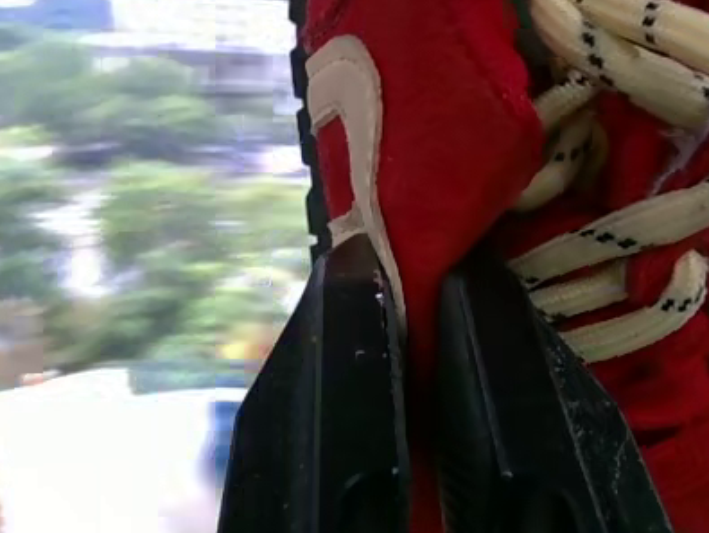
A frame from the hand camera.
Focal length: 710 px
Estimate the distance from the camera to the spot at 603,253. 0.083 metres
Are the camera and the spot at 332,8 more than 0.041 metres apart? yes
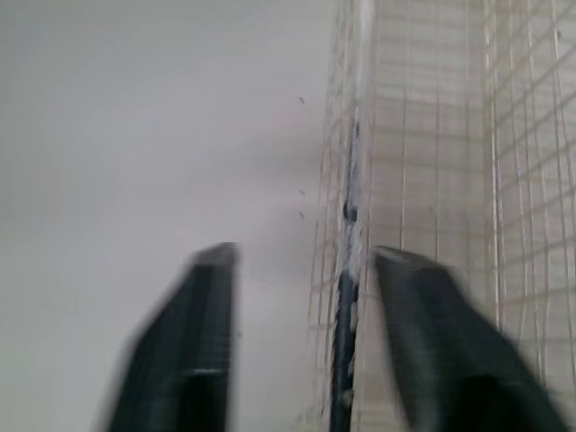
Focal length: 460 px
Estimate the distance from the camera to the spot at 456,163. 0.196 metres
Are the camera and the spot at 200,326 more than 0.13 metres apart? no
